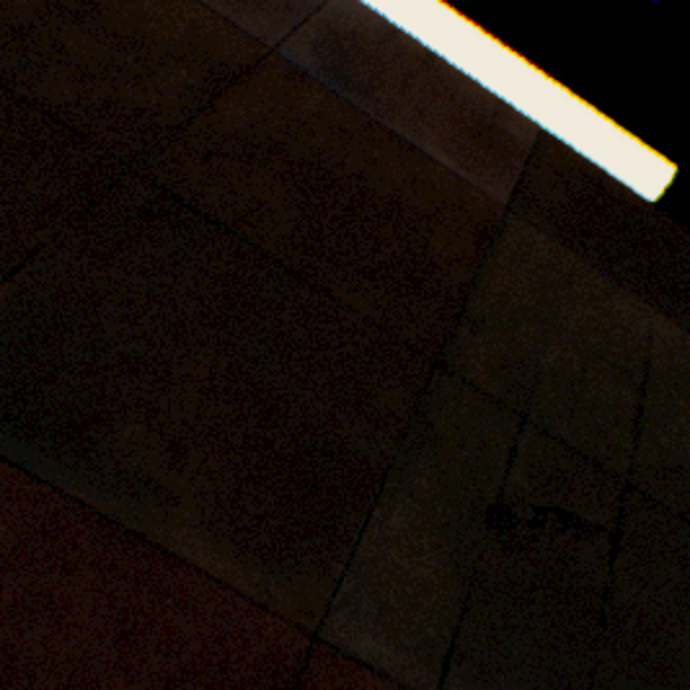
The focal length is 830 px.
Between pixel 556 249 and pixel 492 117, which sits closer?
pixel 556 249

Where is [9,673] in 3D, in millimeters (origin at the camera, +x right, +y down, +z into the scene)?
(-907, 889, 2125)

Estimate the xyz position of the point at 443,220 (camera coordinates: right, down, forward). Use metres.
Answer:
(0.52, -0.60, 4.50)

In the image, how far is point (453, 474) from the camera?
10.9 ft

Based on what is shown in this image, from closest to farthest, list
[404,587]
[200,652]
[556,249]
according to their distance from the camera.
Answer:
1. [200,652]
2. [404,587]
3. [556,249]

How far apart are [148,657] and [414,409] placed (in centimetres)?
159

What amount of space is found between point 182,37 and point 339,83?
887 mm

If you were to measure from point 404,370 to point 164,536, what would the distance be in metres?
1.40

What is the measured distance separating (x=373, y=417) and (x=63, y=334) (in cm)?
120

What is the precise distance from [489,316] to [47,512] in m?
2.38

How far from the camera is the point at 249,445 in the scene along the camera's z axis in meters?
2.98

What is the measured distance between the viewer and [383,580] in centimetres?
282

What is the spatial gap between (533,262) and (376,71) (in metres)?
1.53

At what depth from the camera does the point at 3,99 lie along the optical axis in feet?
12.0

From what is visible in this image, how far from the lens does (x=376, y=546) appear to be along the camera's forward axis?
2.91 meters

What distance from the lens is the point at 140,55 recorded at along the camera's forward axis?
4295mm

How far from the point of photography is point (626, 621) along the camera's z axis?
316 cm

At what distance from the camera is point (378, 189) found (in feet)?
14.5

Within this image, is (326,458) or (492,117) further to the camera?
(492,117)

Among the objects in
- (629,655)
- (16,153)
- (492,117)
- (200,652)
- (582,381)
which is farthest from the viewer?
(492,117)

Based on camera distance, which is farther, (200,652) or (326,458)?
(326,458)

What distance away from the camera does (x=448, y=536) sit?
10.1 ft

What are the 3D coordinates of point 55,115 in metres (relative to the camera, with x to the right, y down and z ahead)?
(-1.20, -0.91, 3.74)
